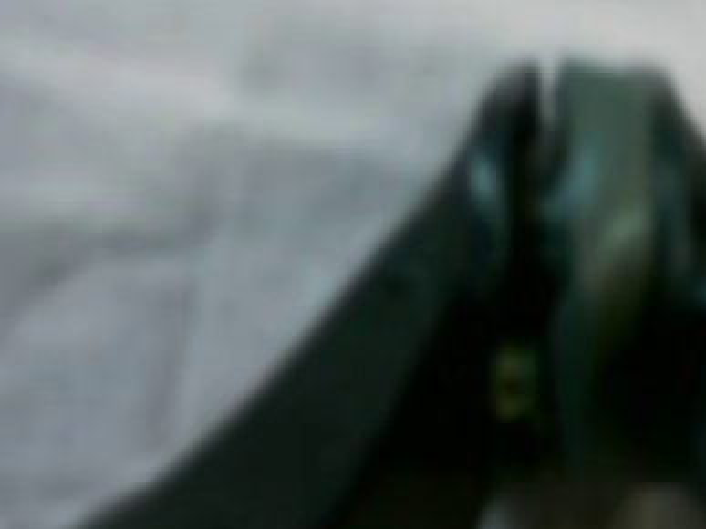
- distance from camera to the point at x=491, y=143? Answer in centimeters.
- 9.6 centimeters
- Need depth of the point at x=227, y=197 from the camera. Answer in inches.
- 5.2 inches
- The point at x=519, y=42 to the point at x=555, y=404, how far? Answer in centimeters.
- 4.8 centimeters
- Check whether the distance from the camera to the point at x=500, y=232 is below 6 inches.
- yes
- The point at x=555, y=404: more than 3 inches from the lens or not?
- yes
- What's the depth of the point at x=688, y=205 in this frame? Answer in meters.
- 0.088 meters
